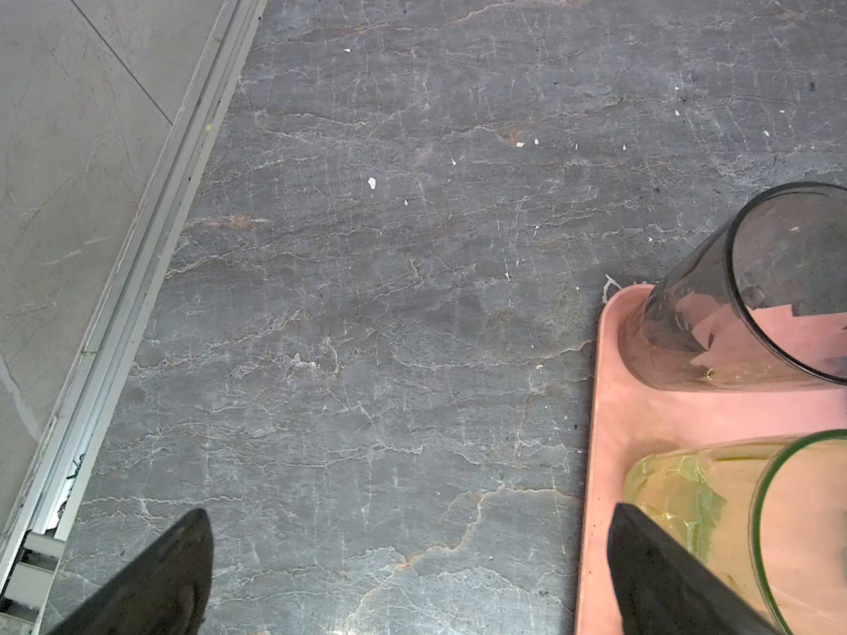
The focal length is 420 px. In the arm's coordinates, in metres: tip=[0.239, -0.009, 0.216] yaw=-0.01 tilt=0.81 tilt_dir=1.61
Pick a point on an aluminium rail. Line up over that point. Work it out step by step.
Aluminium rail: at (148, 276)
Going straight down, the gripper lands at: (423, 485)
Error right in the picture ≈ -0.224 m
Error up in the picture ≈ 0.149 m
Picture right, in the arm's axes = (cos(yaw), sin(yaw)) = (cos(-0.01), sin(-0.01)) = (1.000, -0.010)
Picture up, in the arm's axes = (-sin(yaw), cos(yaw)) = (0.010, 1.000)
Move = error right * picture right + error up * picture up = -0.224 * (1.000, -0.010) + 0.149 * (0.010, 1.000) = (-0.223, 0.151) m
Target = tip + move = (0.239, -0.009) + (-0.223, 0.151) = (0.016, 0.142) m
Length of the move = sqrt((-0.223)^2 + 0.151^2) = 0.269 m
Lined up to begin with (within 0.02 m)? 0.269 >= 0.02, so no
